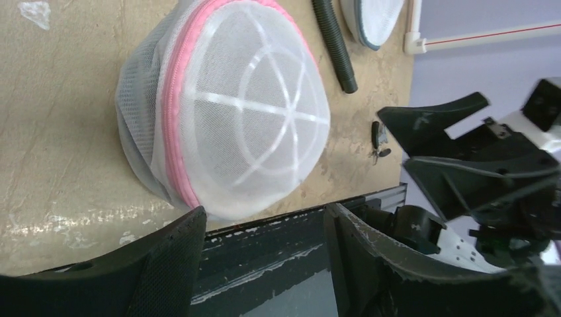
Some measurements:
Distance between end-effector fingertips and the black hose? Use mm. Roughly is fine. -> 357 millimetres
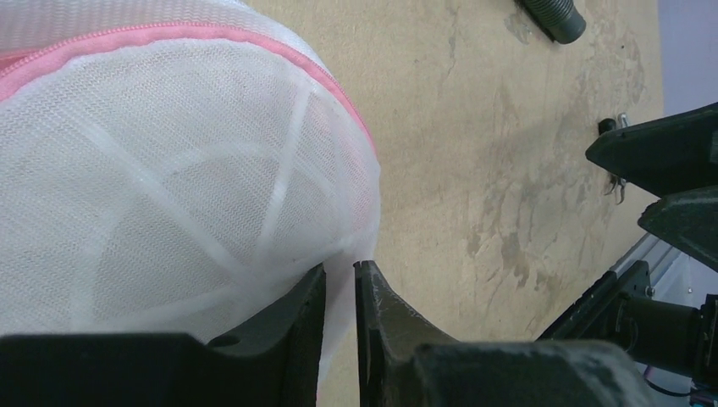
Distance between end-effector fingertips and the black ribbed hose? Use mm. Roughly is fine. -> 265 millimetres
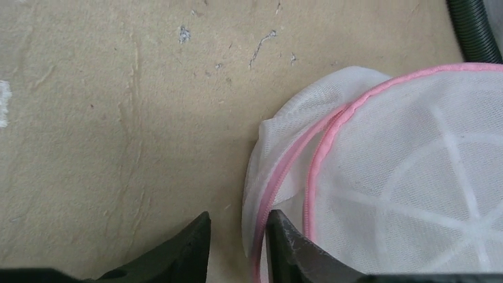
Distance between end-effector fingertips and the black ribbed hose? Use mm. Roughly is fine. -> 301 millimetres
